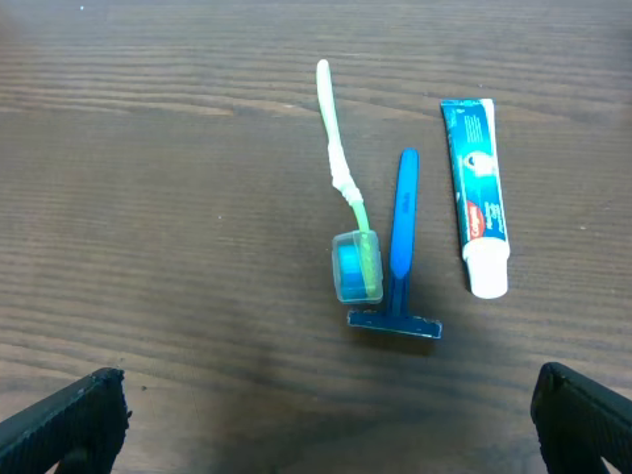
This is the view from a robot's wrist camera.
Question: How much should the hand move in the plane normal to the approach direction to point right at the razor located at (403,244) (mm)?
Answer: 43 to the right / 26 down

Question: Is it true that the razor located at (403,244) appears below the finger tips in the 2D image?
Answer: no

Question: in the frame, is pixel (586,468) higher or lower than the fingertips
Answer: lower

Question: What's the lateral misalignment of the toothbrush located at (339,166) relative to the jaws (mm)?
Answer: 12 to the right

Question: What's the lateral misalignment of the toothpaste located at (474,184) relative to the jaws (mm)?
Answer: 81 to the right

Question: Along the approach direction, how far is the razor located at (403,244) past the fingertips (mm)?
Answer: 122

